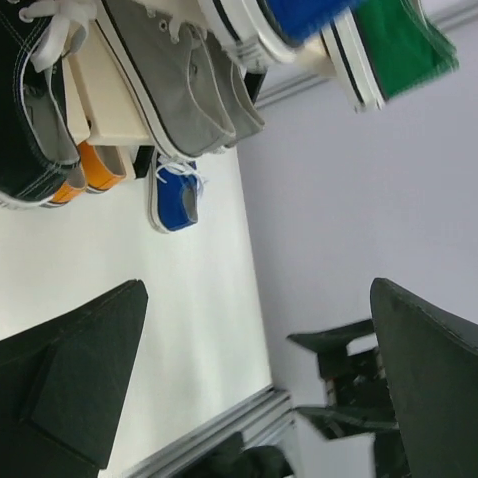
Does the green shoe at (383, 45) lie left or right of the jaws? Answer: Right
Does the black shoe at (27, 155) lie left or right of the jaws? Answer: Left
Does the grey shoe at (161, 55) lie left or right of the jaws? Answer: Left
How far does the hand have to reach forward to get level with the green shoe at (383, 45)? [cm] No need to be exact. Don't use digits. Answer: Twenty centimetres
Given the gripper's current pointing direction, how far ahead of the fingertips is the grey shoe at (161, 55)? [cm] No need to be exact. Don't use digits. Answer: Twenty-eight centimetres
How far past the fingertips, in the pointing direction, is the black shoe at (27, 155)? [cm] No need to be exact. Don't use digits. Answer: Ten centimetres
